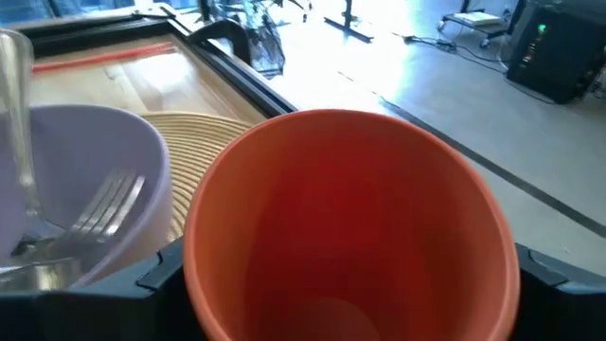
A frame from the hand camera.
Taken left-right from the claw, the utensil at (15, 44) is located 179 mm left.
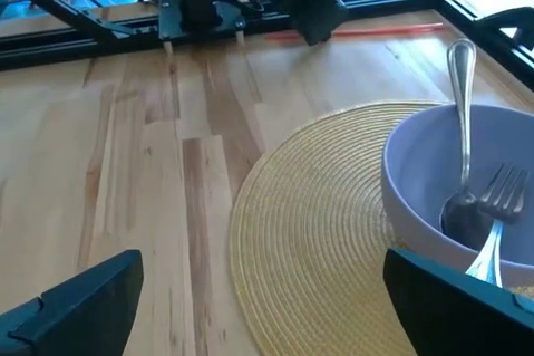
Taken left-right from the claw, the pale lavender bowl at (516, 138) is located 207 mm right.
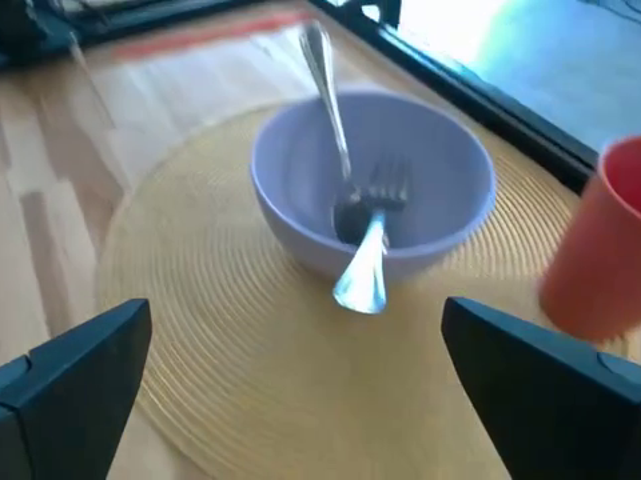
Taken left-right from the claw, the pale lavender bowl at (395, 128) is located 85 mm right.
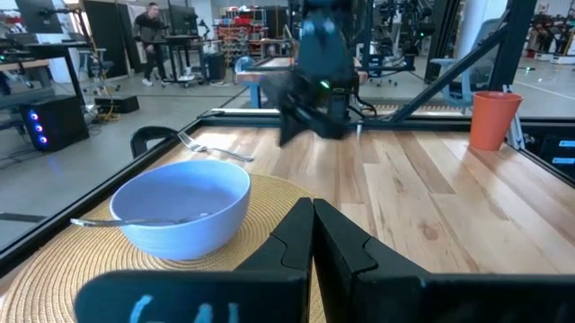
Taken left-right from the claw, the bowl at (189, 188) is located 155 mm left.
